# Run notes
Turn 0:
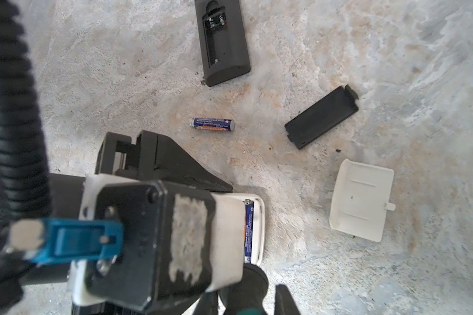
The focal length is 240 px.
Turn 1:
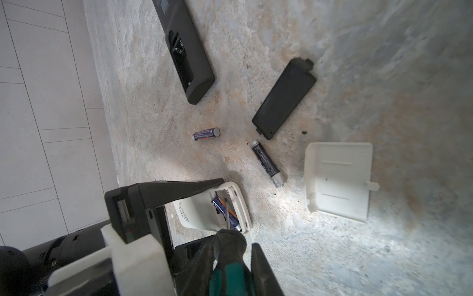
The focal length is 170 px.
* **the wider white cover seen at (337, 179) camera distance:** 11 centimeters
